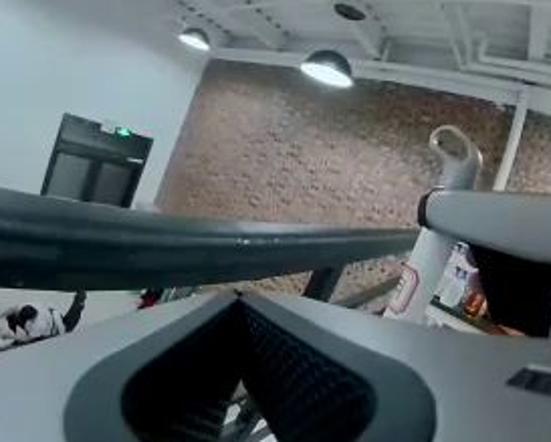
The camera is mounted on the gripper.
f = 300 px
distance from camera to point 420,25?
The camera is 310.4 centimeters from point 420,25.

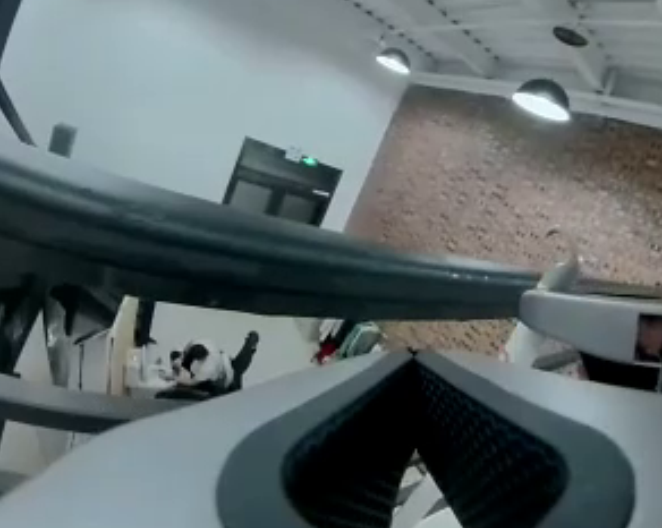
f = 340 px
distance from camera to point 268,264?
The camera is 29.0 centimeters from point 268,264.

